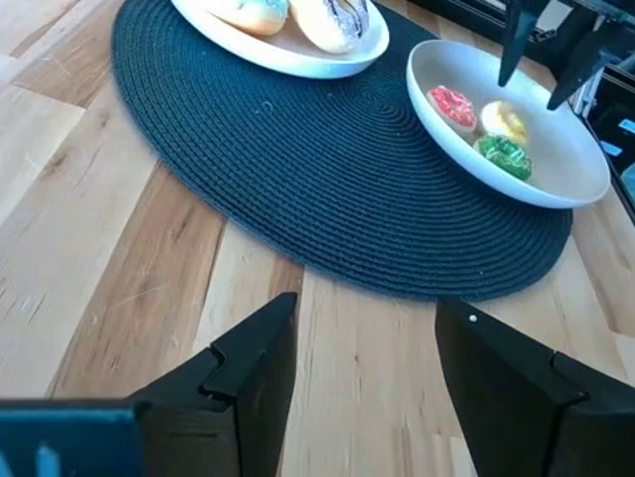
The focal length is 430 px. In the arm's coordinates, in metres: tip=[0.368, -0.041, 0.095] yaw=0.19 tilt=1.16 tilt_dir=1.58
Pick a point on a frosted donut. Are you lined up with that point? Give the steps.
Frosted donut: pixel (330, 35)
Going straight down, the gripper lands at: (278, 440)
Gap right in the image ≈ -0.003 m
Gap up in the image ≈ 0.280 m
Image right, in the arm's axes = (cos(yaw), sin(yaw)) = (cos(0.19), sin(0.19)) = (0.982, 0.189)
Image up, in the arm's axes = (-sin(yaw), cos(yaw)) = (-0.189, 0.982)
Move = gap right × image right + gap up × image up = -0.003 × (0.982, 0.189) + 0.280 × (-0.189, 0.982) = (-0.056, 0.274) m
New position = tip + move = (0.368, -0.041) + (-0.056, 0.274) = (0.312, 0.233) m
Distance to move = √((-0.056)² + 0.274²) = 0.280 m
Lined up (within 0.02 m)? 0.280 ≥ 0.02, so no
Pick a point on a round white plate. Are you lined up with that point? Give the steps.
Round white plate: pixel (568, 183)
Going straight down, the gripper lands at: (278, 440)
Gap right in the image ≈ 0.221 m
Gap up in the image ≈ 0.226 m
Image right, in the arm's axes = (cos(yaw), sin(yaw)) = (cos(0.19), sin(0.19)) = (0.982, 0.189)
Image up, in the arm's axes = (-sin(yaw), cos(yaw)) = (-0.189, 0.982)
Move = gap right × image right + gap up × image up = 0.221 × (0.982, 0.189) + 0.226 × (-0.189, 0.982) = (0.174, 0.264) m
New position = tip + move = (0.368, -0.041) + (0.174, 0.264) = (0.542, 0.223) m
Distance to move = √(0.174² + 0.264²) = 0.316 m
Lined up (within 0.02 m)? 0.316 ≥ 0.02, so no
